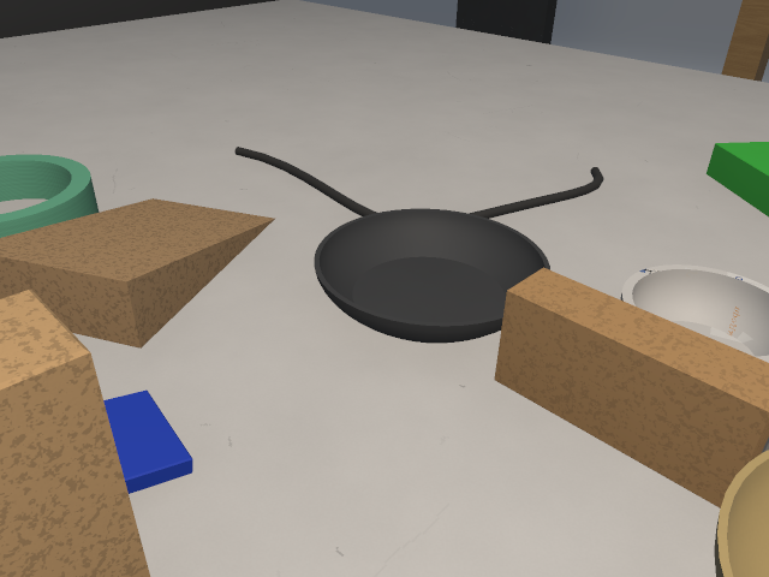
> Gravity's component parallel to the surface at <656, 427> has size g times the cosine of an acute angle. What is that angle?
0 deg.
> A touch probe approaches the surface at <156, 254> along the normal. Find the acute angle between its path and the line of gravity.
14 deg.
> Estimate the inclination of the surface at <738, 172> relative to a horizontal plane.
90 deg.
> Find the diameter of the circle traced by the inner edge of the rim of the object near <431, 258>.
0.101 metres.
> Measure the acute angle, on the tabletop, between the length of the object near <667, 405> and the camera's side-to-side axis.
44 deg.
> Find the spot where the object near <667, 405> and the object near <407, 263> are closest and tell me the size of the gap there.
0.005 metres.
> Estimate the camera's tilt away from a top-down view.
58 deg.
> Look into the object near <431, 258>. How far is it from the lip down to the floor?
0.019 metres.
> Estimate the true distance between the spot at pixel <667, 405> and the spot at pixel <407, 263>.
0.154 metres.
